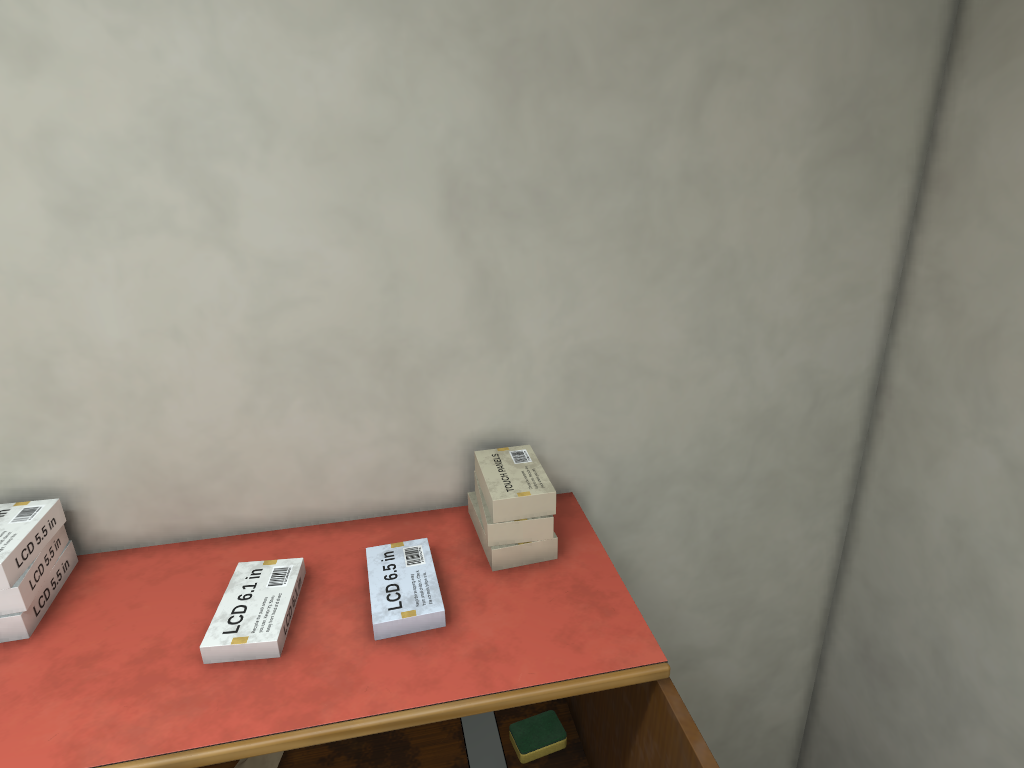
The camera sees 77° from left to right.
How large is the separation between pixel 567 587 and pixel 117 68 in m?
0.912

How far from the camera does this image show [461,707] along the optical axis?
749mm

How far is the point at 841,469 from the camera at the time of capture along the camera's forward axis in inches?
51.20

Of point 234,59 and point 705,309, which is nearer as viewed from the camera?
point 234,59

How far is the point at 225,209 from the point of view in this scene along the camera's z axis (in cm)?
89.2

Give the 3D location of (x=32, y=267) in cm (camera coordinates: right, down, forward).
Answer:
(-64.9, -15.8, 86.9)

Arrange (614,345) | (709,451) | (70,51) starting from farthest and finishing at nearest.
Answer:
(709,451) > (614,345) > (70,51)

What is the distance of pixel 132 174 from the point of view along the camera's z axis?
0.853 m

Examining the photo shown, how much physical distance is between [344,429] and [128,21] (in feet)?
2.015

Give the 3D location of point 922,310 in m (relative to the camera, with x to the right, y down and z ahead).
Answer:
(0.717, -0.128, 1.122)

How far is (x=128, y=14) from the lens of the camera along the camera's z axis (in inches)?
31.11

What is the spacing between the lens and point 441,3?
85.5cm

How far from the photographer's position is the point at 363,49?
856 millimetres

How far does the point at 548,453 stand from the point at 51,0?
3.045 feet

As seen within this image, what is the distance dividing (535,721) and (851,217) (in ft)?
3.542

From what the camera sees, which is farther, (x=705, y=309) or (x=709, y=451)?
(x=709, y=451)

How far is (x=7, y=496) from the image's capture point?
0.973m

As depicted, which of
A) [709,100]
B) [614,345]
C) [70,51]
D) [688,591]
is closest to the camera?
[70,51]

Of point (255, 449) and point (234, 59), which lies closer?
point (234, 59)

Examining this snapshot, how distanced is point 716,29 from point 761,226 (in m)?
0.310

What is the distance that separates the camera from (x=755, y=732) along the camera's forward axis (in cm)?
154.9

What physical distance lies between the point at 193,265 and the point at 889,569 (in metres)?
1.348

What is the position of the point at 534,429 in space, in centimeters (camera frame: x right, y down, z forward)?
(3.9, 7.9, 112.0)
